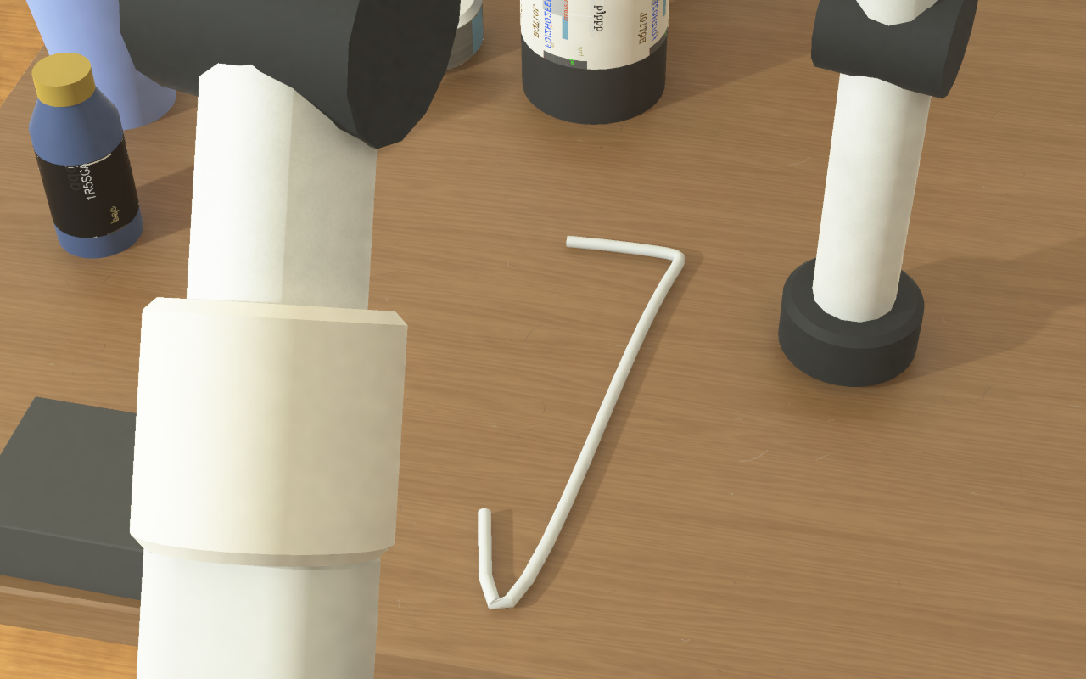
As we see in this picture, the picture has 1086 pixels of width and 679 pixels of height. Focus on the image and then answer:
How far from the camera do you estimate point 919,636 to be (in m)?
0.780

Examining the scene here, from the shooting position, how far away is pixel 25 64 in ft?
8.944

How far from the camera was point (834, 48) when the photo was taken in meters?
0.767

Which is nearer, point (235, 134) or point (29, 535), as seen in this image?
point (235, 134)

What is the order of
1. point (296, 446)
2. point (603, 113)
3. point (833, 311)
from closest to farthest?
1. point (296, 446)
2. point (833, 311)
3. point (603, 113)

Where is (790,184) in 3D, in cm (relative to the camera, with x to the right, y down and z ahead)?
(14.2, -8.9, 100.8)

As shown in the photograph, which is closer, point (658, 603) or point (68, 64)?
point (658, 603)

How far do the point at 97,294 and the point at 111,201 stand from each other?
0.165ft

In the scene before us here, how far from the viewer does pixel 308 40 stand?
376 mm

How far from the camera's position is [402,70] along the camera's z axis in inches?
15.76

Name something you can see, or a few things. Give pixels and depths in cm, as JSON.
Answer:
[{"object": "bottle", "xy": [83, 159], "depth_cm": 92.2}]

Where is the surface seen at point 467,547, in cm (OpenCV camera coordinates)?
(-3.5, 9.7, 81.9)

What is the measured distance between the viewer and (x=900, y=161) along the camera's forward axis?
2.645ft

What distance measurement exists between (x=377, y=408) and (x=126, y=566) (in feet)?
1.401

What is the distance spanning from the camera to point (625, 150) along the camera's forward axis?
1.032 meters

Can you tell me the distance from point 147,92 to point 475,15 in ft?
0.668

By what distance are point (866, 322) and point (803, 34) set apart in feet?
0.994

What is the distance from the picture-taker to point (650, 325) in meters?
0.921
